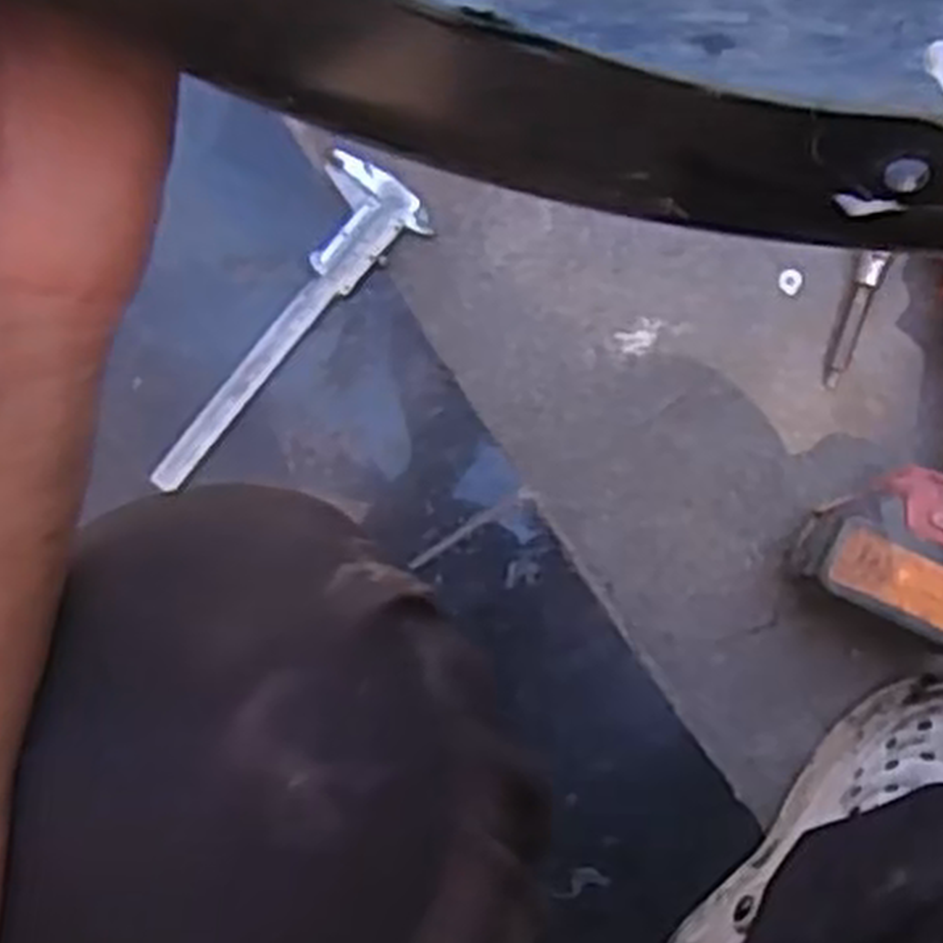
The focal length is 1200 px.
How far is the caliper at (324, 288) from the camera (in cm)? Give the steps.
Opposite edges: (357, 154), (169, 493)
Actual size ≈ 23.0 cm
Size in pixels = √((357 − 169)² + (493 − 154)²) = 388 px
Distance from the camera = focal length × actual size ÷ size in pixels = 1200 × 23.0 ÷ 388 = 71.1 cm
